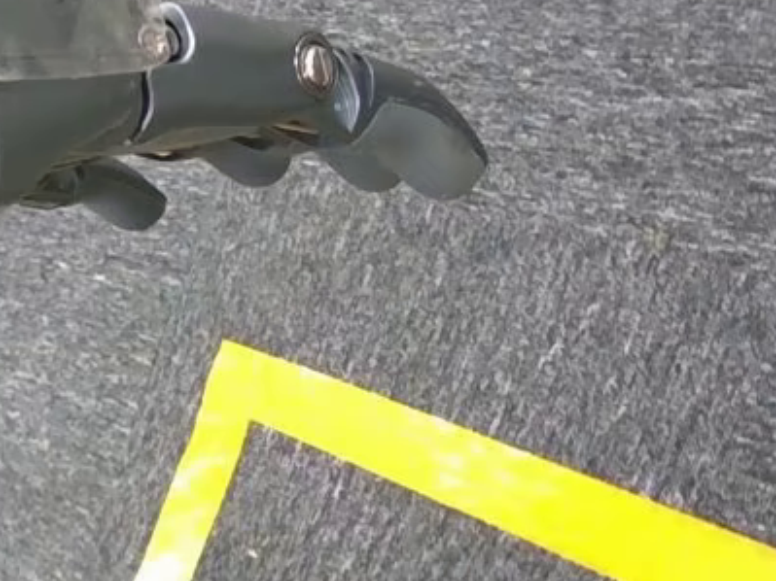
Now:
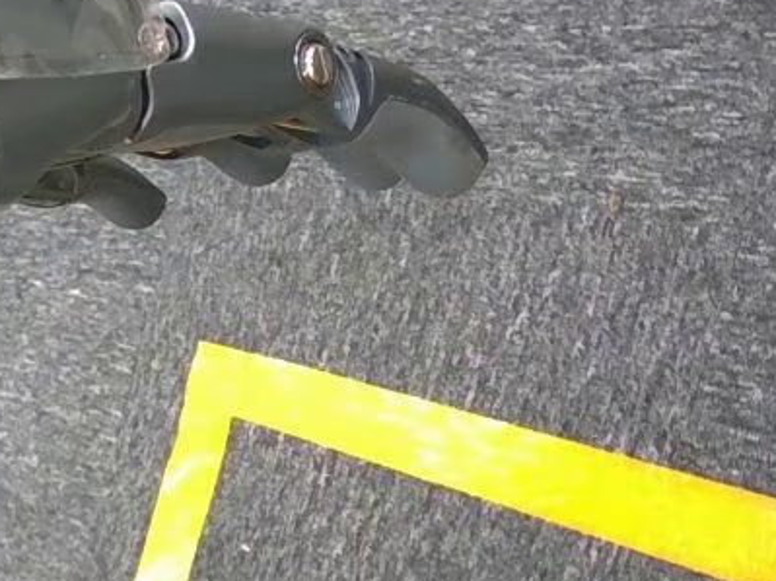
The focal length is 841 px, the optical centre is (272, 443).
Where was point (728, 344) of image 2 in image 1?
[765, 396]
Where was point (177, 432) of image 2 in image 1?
[193, 430]
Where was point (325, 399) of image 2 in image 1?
[347, 411]
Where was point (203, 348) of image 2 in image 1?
[226, 348]
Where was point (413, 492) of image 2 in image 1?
[428, 514]
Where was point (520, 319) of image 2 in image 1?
[553, 350]
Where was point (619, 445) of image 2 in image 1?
[644, 488]
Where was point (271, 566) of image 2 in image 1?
[277, 574]
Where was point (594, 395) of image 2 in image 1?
[623, 434]
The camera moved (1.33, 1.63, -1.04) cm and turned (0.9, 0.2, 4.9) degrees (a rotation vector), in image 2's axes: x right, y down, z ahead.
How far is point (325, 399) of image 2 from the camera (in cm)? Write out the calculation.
Same point in image 1: (347, 411)
Lens distortion: small
Without the rotation = (347, 411) rotated by (-0.9, -0.2, -4.9) degrees = (342, 418)
Parallax in y = 418 - 399 = 19 px
Pixels from centre = 418 - 443 = -25 px
Depth = (focal length × move down - pixels from centre × move ahead) / parallax = (841 × 1.63 - (-25) × (-1.04)) / 19 = (1370.83 - 26) / 19 = 1344.83 / 19 = 70.8 cm
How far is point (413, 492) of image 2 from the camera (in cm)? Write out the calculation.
Same point in image 1: (428, 514)
Lens distortion: small
Without the rotation = (428, 514) rotated by (-0.9, -0.2, -4.9) degrees = (431, 514)
Parallax in y = 514 - 492 = 22 px
Pixels from centre = 514 - 443 = 71 px
Depth = (focal length × move down - pixels from centre × move ahead) / parallax = (841 × 1.63 - 71 × (-1.04)) / 22 = (1370.83 - (-73.84)) / 22 = 1444.67 / 22 = 65.7 cm
